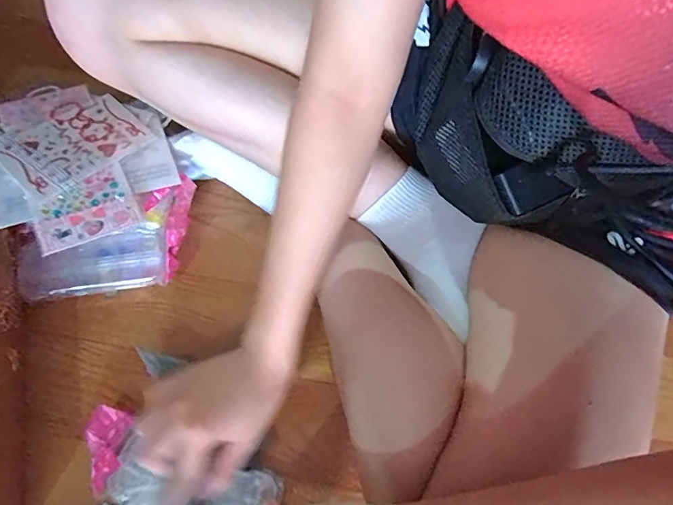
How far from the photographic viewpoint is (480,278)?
0.392 meters

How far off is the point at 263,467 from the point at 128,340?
0.552ft

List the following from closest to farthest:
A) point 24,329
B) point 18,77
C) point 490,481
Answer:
point 490,481, point 24,329, point 18,77

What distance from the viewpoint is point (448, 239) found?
423 millimetres

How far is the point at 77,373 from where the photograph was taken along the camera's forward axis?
0.415m

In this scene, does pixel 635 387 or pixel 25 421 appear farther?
pixel 25 421

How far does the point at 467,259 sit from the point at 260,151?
21.0 centimetres

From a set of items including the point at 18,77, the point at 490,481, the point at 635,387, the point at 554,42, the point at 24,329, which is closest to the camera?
the point at 554,42

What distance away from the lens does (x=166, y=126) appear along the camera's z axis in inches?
18.44

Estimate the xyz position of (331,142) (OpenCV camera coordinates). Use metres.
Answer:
(-0.003, -0.075, 0.323)

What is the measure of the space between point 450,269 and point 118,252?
0.314 m

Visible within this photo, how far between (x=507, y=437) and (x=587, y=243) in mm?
170

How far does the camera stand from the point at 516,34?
0.228 meters

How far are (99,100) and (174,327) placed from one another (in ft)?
0.767

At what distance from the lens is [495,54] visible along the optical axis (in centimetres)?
31.8

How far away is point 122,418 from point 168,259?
141 mm

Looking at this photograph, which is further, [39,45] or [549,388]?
[39,45]

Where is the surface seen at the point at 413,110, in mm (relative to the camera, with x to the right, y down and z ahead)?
(69, -127, 423)

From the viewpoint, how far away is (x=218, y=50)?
0.376 metres

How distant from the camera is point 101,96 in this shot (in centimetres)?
46.3

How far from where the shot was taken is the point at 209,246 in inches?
19.14

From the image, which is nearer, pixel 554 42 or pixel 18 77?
pixel 554 42

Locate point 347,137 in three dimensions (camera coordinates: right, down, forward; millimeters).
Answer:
(7, -80, 325)
